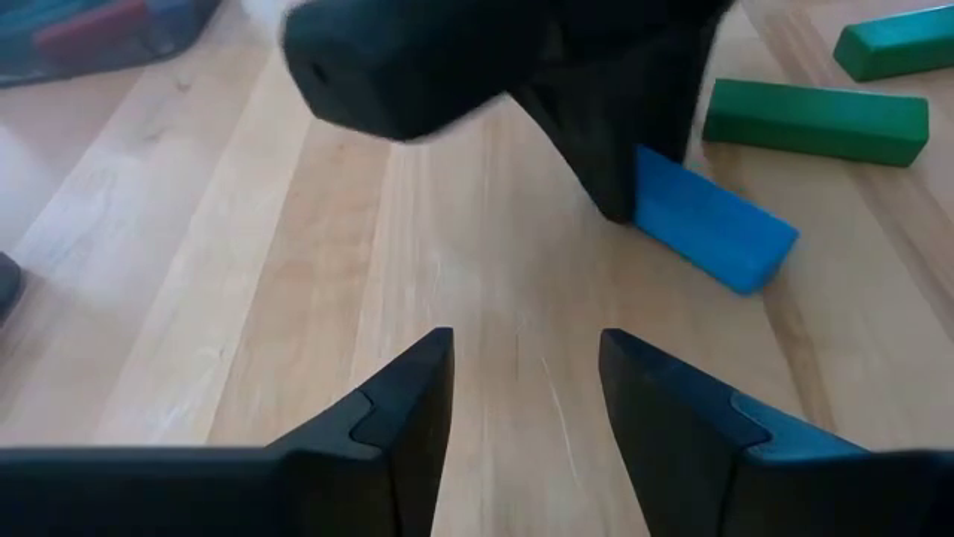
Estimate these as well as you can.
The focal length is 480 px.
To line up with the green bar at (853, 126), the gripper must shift right.
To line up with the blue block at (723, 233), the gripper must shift right.
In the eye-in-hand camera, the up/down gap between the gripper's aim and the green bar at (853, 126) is 1.8 inches up.
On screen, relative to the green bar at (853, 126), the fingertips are lower.
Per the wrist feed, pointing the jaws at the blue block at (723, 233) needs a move up.
